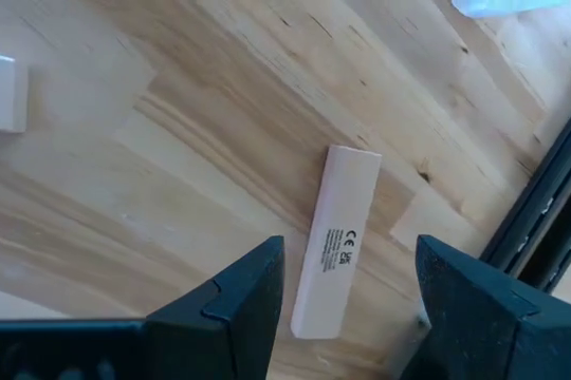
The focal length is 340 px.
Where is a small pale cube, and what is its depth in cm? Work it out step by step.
Position in the image: (1, 72)
Edges: (2, 56), (2, 130)
Size in pixels = 130 - 56 = 74 px
Real size ≈ 2.9 cm
Distance from the camera = focal length × real size / size in pixels = 340 × 2.9 / 74 = 13.3 cm
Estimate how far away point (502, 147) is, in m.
0.267
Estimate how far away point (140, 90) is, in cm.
16.6
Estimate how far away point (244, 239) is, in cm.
20.1
